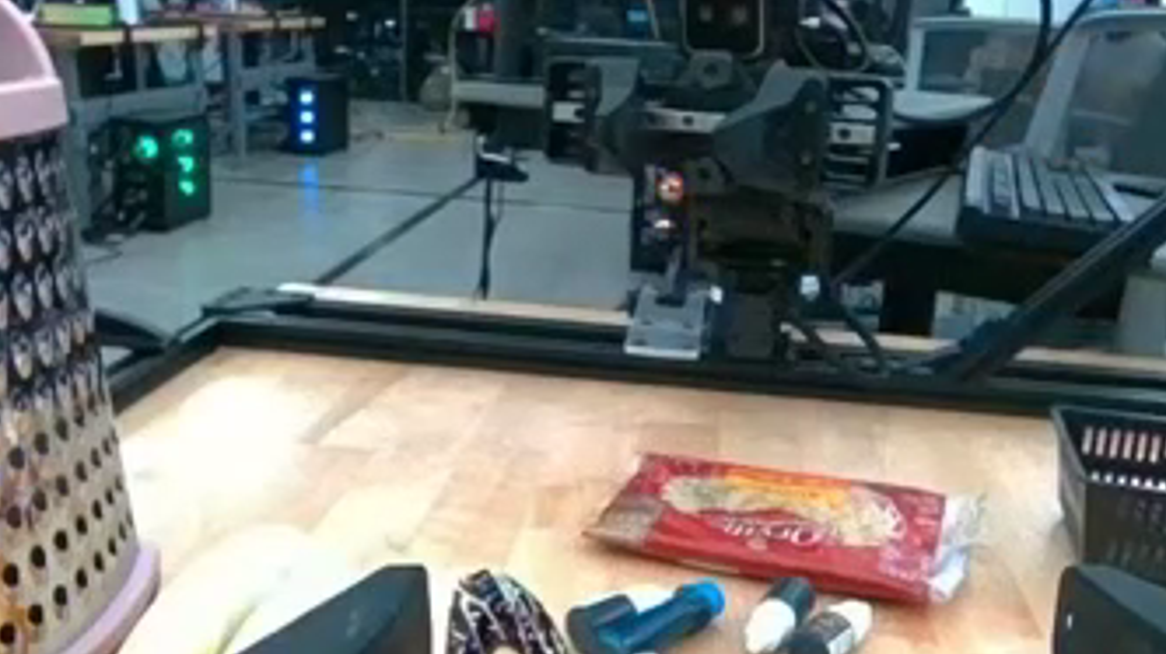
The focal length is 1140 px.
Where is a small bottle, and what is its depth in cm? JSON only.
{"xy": [786, 606], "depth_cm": 45.8}
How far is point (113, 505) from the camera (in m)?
0.416
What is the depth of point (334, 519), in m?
0.540
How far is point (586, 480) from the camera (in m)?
0.599
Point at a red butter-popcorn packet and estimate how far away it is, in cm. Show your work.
Pixel: (873, 536)
Endpoints: (610, 506), (968, 553)
Apparent span = sqrt((968 - 610)^2 + (553 - 506)^2) = 361 px
True span ≈ 17.3 cm
Depth = focal length * true span / apparent span = 1140 * 17.3 / 361 = 54.6 cm
